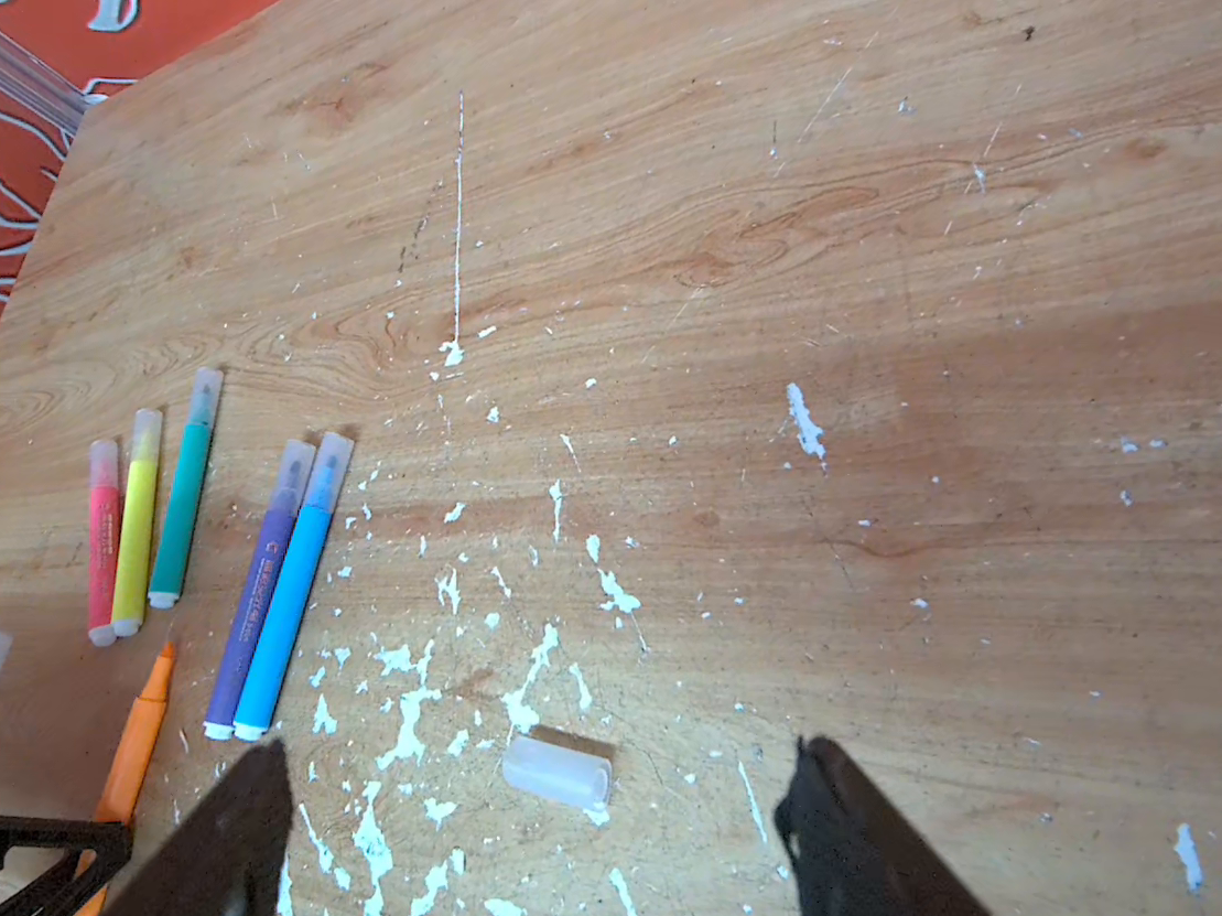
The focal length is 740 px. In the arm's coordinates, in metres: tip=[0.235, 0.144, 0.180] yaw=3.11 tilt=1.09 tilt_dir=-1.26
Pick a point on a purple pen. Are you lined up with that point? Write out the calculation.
Purple pen: at (258, 599)
Where the gripper would land if it went straight down: (841, 793)
Offset right in the picture: about -0.254 m
Offset up in the picture: about 0.082 m
Picture right, in the arm's axes = (cos(yaw), sin(yaw)) = (cos(3.11), sin(3.11)) = (-1.000, 0.032)
Picture up, in the arm's axes = (-sin(yaw), cos(yaw)) = (-0.032, -1.000)
Move = offset right * picture right + offset up * picture up = -0.254 * (-1.000, 0.032) + 0.082 * (-0.032, -1.000) = (0.251, -0.090) m
Goal = tip + move = (0.235, 0.144) + (0.251, -0.090) = (0.486, 0.054) m
Distance to move = sqrt(0.251^2 + (-0.090)^2) = 0.267 m
Lined up (within 0.02 m)? 0.267 >= 0.02, so no
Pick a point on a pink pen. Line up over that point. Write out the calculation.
Pink pen: at (104, 546)
Where the gripper would land if it went straight down: (841, 793)
Offset right in the picture: about -0.399 m
Offset up in the picture: about 0.129 m
Picture right, in the arm's axes = (cos(yaw), sin(yaw)) = (cos(3.11), sin(3.11)) = (-1.000, 0.032)
Picture up, in the arm's axes = (-sin(yaw), cos(yaw)) = (-0.032, -1.000)
Move = offset right * picture right + offset up * picture up = -0.399 * (-1.000, 0.032) + 0.129 * (-0.032, -1.000) = (0.395, -0.142) m
Goal = tip + move = (0.235, 0.144) + (0.395, -0.142) = (0.630, 0.002) m
Distance to move = sqrt(0.395^2 + (-0.142)^2) = 0.420 m
Lined up before moving (within 0.02 m)? 0.420 >= 0.02, so no
